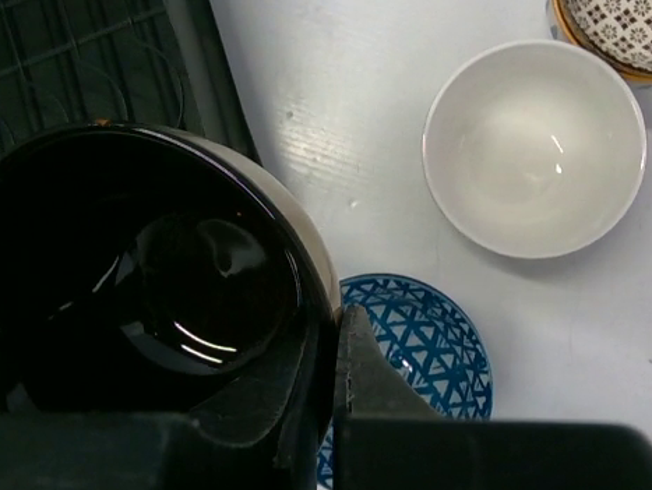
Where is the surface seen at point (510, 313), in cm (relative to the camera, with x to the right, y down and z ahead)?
(11.8, 4.4, 34.5)

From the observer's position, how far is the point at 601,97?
28.8 centimetres

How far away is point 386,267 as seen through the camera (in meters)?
0.356

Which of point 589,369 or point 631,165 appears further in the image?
point 589,369

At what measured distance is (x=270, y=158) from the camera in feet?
1.203

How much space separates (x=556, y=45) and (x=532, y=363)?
19.1 cm

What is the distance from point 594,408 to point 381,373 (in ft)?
0.994

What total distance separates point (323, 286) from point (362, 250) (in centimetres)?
23.3

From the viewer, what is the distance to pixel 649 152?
33.2 cm

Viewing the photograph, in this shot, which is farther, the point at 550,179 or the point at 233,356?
the point at 550,179

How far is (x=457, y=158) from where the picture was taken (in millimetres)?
329

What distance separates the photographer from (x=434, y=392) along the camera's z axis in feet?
1.056

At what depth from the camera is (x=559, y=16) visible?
291mm

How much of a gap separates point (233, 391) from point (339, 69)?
12.08 inches

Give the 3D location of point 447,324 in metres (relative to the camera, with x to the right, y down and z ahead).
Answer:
(0.067, 0.044, 0.299)

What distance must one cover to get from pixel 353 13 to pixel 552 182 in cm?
16.8

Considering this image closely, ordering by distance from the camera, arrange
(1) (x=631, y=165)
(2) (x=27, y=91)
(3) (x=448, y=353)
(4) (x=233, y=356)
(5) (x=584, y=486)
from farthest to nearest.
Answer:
1. (2) (x=27, y=91)
2. (3) (x=448, y=353)
3. (1) (x=631, y=165)
4. (4) (x=233, y=356)
5. (5) (x=584, y=486)

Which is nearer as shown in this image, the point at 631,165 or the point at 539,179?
the point at 631,165

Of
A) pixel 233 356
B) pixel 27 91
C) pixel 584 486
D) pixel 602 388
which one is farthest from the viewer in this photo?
pixel 27 91

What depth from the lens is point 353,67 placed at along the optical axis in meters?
0.359

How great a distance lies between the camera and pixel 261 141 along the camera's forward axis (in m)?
0.368

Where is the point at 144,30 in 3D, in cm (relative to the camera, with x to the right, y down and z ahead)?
(-11.4, -13.5, 34.9)
